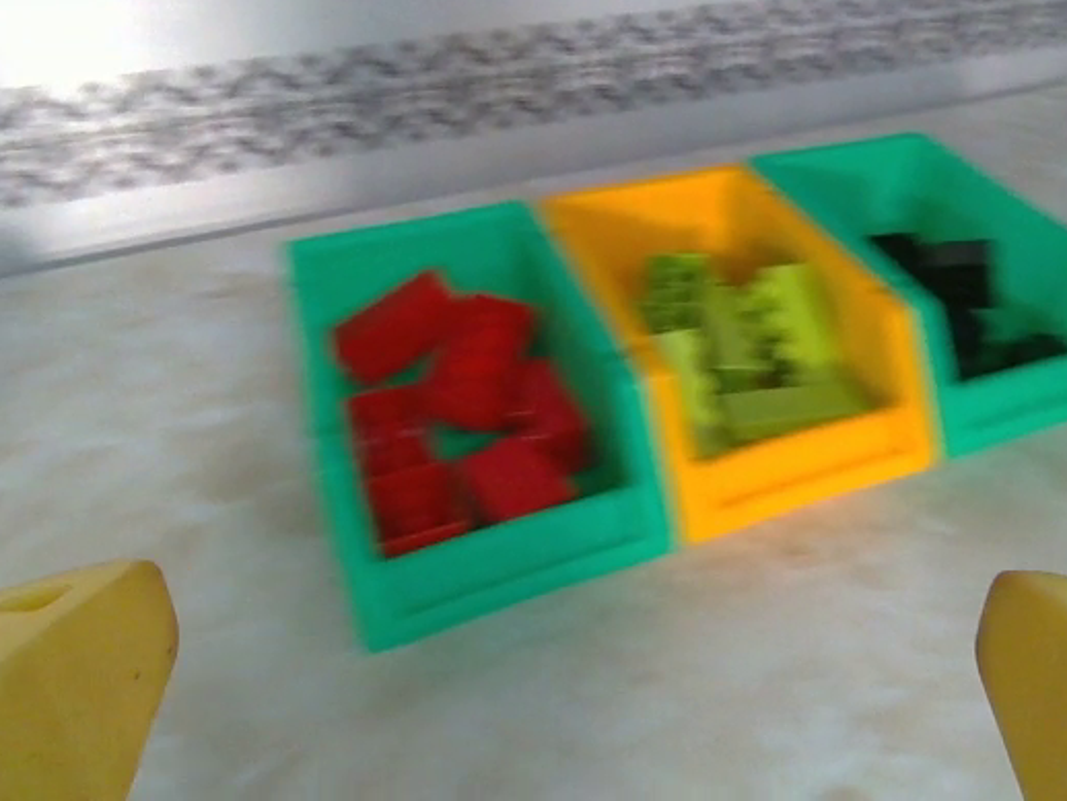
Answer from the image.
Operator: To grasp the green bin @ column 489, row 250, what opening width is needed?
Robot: Close to 11.6 centimetres.
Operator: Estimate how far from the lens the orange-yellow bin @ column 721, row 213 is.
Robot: Somewhere near 44.2 centimetres.
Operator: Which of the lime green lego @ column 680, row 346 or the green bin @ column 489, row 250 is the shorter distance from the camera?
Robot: The closer one is the lime green lego.
